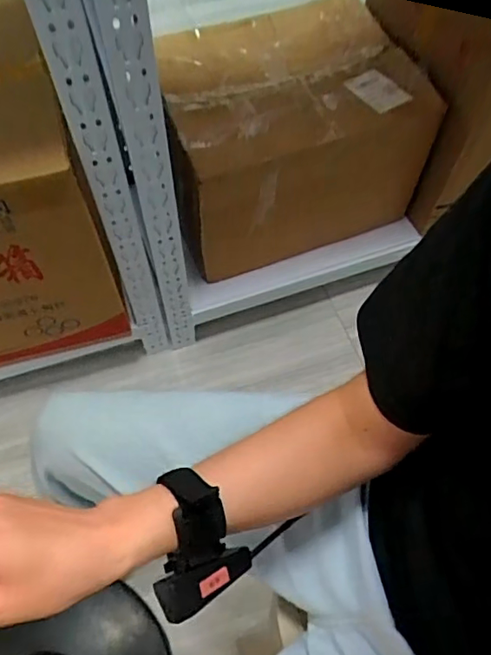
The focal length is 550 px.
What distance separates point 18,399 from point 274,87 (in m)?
0.809

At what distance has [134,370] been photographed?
3.992 feet

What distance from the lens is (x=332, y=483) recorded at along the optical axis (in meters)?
0.422

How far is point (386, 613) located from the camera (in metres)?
0.447

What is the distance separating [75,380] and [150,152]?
0.654 meters

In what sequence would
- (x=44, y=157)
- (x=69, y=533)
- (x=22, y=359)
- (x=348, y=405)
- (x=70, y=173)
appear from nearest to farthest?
1. (x=69, y=533)
2. (x=348, y=405)
3. (x=70, y=173)
4. (x=44, y=157)
5. (x=22, y=359)

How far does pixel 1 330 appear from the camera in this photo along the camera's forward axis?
0.955m

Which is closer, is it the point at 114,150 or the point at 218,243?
the point at 114,150

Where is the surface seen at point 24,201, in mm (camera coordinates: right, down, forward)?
(-279, -159, 696)

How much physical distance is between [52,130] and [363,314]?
19.23 inches

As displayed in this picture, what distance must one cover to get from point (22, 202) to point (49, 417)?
0.286m

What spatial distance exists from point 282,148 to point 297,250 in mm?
310

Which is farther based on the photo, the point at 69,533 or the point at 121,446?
the point at 121,446

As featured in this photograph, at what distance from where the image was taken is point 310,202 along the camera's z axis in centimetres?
104.9

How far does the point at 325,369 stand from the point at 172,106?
1.988 feet

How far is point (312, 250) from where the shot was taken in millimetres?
1178

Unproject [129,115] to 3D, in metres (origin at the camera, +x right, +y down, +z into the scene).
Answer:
(-0.133, -0.243, 0.629)

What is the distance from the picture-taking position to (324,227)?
3.721 feet

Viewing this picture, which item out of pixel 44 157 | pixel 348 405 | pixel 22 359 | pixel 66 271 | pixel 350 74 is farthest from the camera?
pixel 22 359

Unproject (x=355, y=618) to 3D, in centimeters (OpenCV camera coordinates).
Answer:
(9.5, 25.2, 47.0)

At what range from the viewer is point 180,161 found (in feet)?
2.817

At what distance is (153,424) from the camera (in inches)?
23.22

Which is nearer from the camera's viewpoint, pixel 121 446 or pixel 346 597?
pixel 346 597
